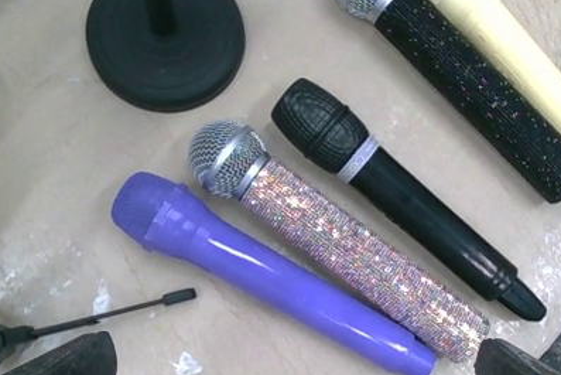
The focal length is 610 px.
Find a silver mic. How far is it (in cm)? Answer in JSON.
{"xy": [239, 173], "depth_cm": 38.8}
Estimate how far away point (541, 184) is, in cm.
43.6
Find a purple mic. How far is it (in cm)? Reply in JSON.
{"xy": [164, 217], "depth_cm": 37.7}
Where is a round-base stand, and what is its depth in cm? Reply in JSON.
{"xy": [168, 71], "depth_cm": 41.9}
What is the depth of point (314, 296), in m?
0.397
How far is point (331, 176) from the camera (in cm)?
43.4
